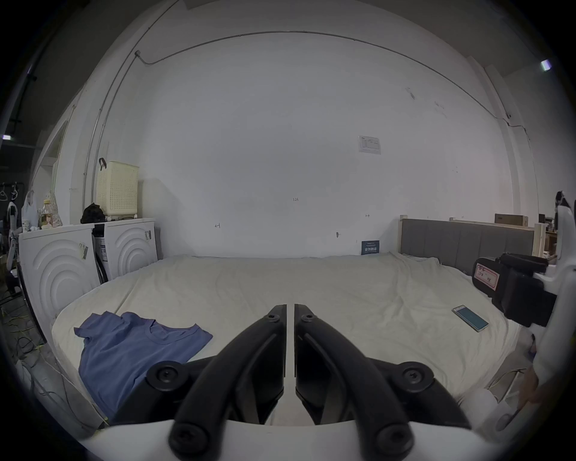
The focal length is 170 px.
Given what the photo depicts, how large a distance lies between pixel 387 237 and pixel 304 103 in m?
1.410

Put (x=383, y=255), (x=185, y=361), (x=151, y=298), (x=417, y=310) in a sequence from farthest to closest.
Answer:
(x=383, y=255)
(x=151, y=298)
(x=417, y=310)
(x=185, y=361)

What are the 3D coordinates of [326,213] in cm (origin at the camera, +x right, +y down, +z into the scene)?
(30.2, -14.3, 133.7)

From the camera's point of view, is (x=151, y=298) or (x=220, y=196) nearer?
(x=151, y=298)

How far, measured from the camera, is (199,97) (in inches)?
47.52

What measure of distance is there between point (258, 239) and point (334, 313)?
36.66 inches

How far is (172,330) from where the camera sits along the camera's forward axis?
0.384 m

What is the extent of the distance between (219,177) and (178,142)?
623 millimetres

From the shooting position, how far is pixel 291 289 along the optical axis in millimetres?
731

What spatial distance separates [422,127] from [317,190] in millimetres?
1462

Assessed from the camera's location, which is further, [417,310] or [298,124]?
[298,124]

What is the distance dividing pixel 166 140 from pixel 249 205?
3.739 ft

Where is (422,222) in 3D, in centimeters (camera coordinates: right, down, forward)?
(97.2, -6.2, 99.5)

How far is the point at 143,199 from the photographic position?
1309 millimetres

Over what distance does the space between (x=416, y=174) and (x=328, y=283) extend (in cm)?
142.1

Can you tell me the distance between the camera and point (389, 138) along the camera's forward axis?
1.274 meters

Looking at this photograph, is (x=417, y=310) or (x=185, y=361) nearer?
(x=185, y=361)

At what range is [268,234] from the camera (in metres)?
1.344

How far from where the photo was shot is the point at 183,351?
1.030ft

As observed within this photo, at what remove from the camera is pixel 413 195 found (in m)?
1.319

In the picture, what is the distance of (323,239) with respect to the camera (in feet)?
4.436

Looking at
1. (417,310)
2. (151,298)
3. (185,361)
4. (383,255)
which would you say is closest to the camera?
(185,361)

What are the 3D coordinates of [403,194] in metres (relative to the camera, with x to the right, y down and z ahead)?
(1.060, -0.338, 1.320)
